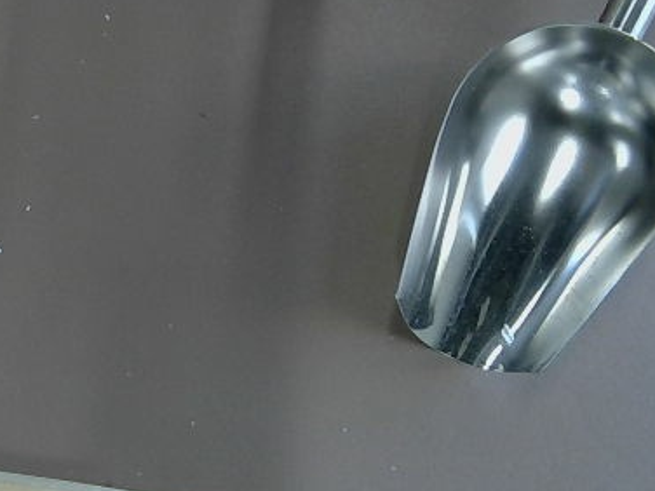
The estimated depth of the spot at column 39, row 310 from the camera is 361 mm.
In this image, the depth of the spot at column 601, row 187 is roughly 334 mm.
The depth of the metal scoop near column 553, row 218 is 336 mm.
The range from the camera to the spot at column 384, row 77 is 365 mm.
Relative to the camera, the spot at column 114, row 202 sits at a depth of 363 mm.
